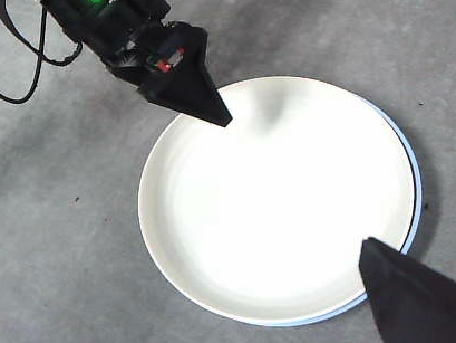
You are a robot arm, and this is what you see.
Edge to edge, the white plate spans 21.3 cm.
